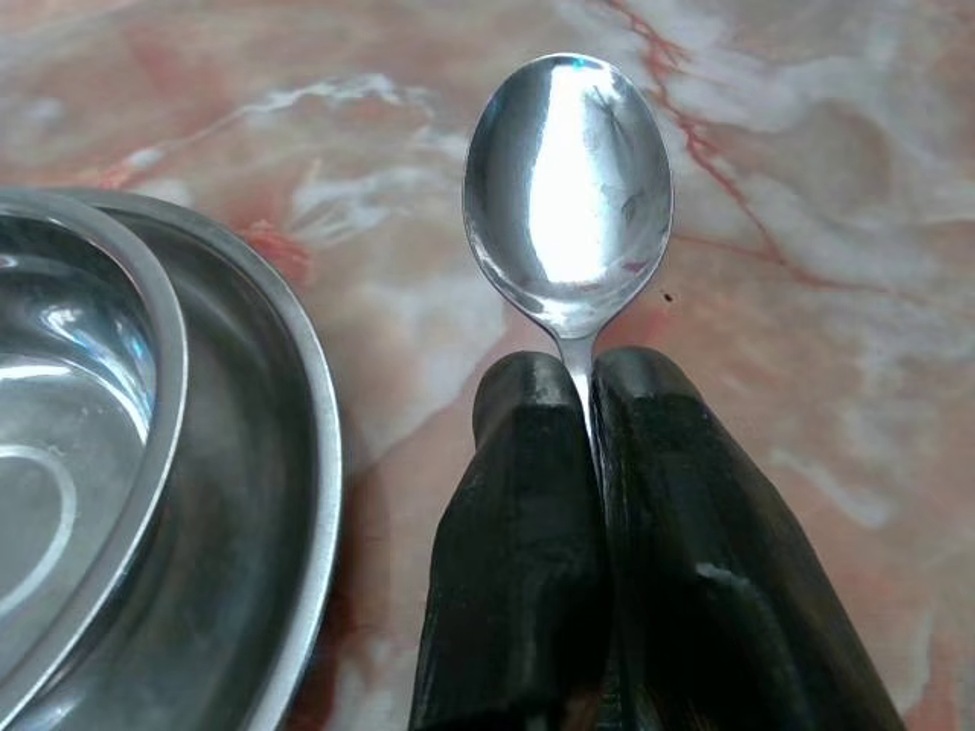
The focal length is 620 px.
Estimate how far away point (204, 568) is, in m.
0.13
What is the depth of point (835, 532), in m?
0.15
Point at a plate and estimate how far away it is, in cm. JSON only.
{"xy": [204, 640], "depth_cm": 12.2}
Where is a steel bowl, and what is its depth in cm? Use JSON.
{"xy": [93, 335], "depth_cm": 15.3}
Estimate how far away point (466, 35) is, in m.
0.27
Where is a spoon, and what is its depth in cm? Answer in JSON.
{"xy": [567, 175], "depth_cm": 11.6}
